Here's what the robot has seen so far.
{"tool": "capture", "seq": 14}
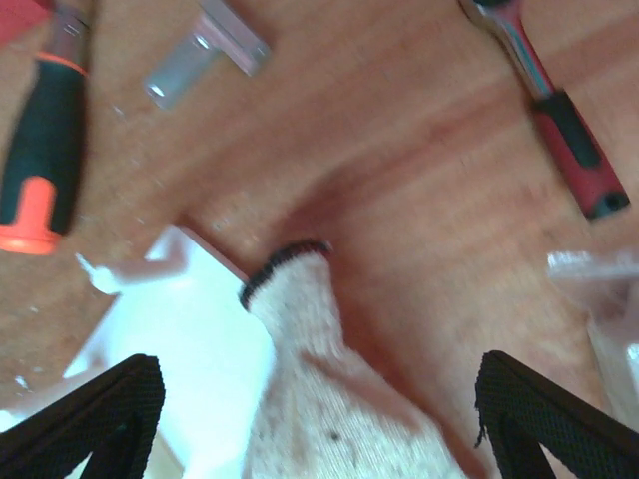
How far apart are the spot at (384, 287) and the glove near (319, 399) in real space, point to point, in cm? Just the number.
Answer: 8.5
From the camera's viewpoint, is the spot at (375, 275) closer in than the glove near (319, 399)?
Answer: no
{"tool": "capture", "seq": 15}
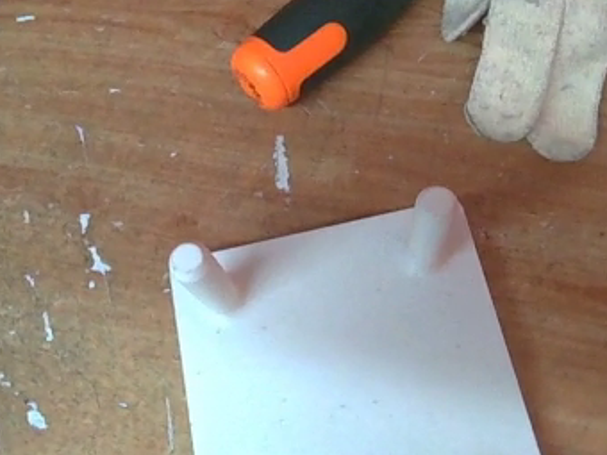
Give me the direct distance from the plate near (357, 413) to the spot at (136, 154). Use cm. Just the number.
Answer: 15.0
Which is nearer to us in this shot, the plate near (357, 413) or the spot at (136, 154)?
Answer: plate near (357, 413)
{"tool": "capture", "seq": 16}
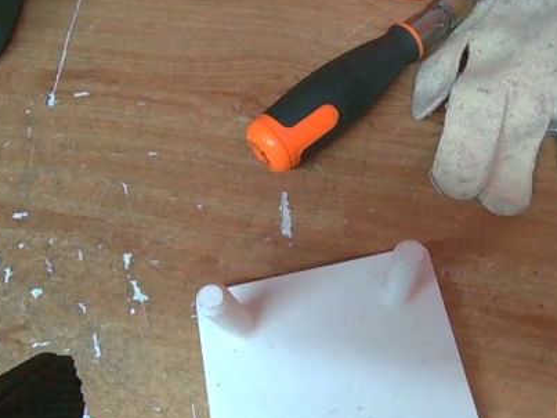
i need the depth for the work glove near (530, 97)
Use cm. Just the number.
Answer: 26.7
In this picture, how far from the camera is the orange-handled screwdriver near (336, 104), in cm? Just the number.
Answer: 28.6
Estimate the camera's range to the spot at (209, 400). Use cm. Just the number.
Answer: 25.6
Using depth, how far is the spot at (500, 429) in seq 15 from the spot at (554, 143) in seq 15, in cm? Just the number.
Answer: 11.9
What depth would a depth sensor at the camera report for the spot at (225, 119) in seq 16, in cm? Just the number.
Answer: 33.0
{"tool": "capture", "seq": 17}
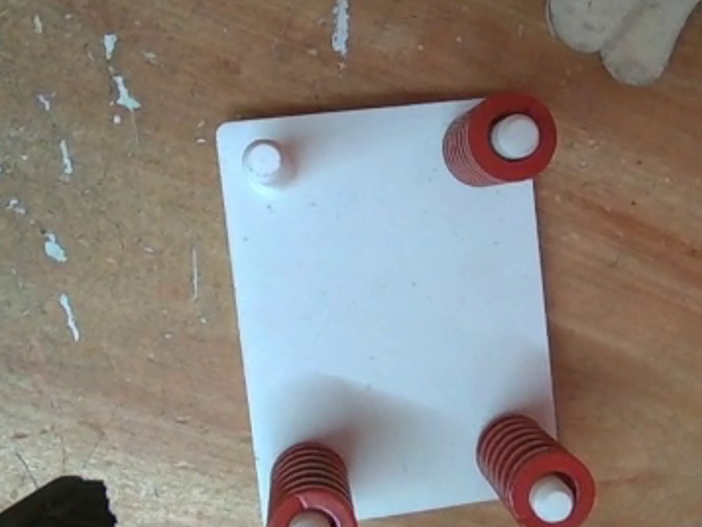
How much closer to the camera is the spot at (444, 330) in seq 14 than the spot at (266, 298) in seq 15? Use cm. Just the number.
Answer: 6.3
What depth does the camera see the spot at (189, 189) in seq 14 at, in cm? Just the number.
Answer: 23.8
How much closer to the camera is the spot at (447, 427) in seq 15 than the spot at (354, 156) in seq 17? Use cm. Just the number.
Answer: 4.0
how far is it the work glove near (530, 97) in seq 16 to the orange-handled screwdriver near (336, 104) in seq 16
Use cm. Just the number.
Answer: 10.1
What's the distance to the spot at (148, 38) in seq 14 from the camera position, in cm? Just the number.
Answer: 24.5
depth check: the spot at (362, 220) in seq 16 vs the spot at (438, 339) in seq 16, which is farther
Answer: spot at (362, 220) in seq 16
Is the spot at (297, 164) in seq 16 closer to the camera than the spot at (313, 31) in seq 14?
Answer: no
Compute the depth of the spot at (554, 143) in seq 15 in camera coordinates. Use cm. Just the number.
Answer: 29.2
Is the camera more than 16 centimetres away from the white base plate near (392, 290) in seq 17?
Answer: yes
